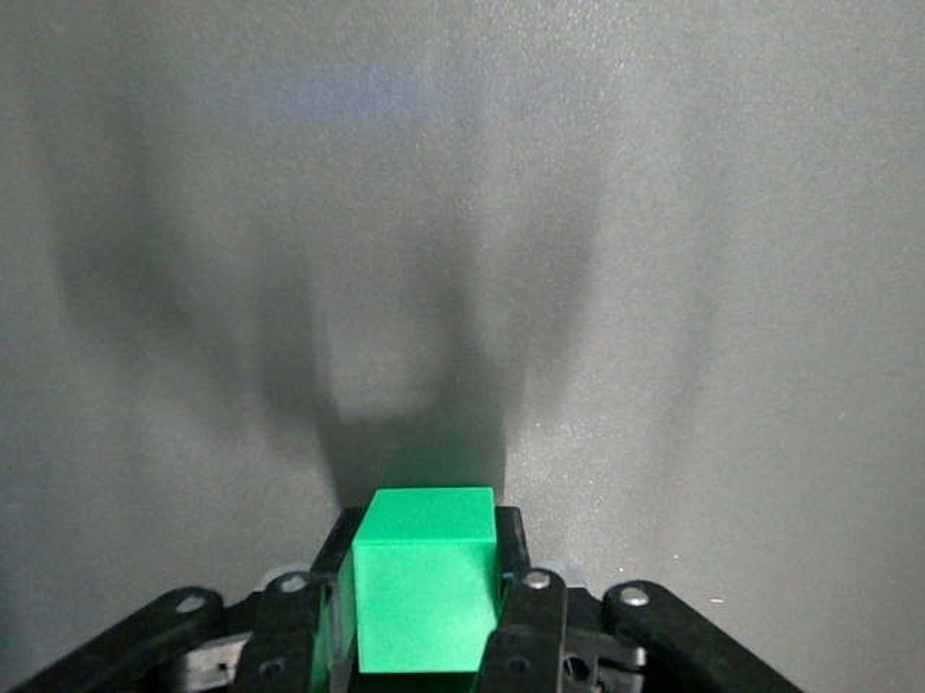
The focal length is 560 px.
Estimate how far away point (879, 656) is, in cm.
19.9
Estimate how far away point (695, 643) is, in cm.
9.5
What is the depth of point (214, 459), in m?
0.167
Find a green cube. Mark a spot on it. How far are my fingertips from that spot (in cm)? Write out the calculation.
Where the fingertips would meet: at (431, 564), depth: about 16.4 cm
Green cube: at (425, 542), depth: about 12.8 cm
Forward = object depth - fingertip depth = 12.8 - 16.4 = -3.6 cm
Right of the fingertips: about 0.1 cm
Down from the fingertips: about -1.9 cm
Total distance = sqrt(forward^2 + right^2 + down^2) = sqrt((-3.6)^2 + 0.1^2 + (-1.9)^2) = 4.1 cm
